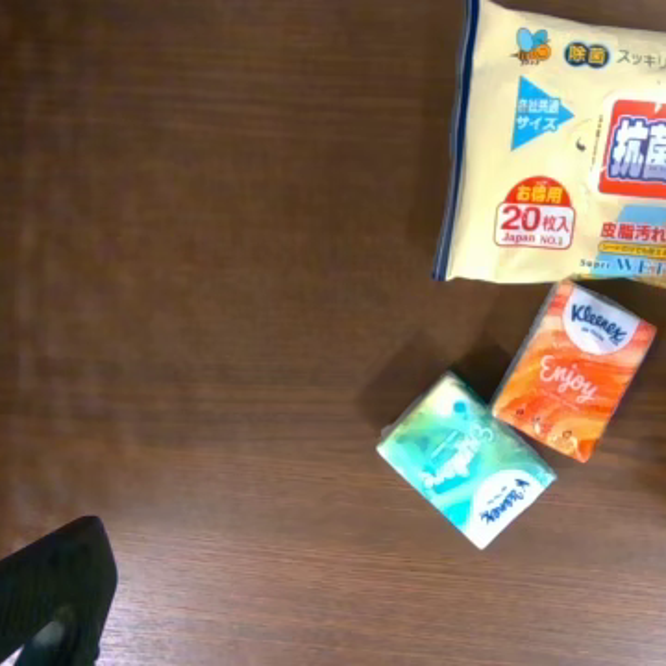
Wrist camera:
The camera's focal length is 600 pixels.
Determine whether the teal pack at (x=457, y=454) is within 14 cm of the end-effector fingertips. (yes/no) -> no
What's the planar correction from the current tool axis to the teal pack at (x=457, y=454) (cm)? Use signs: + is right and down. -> 2.3, 10.9
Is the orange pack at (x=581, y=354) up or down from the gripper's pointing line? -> down
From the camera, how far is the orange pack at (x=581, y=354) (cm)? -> 28.8
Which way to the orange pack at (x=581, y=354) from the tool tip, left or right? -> right
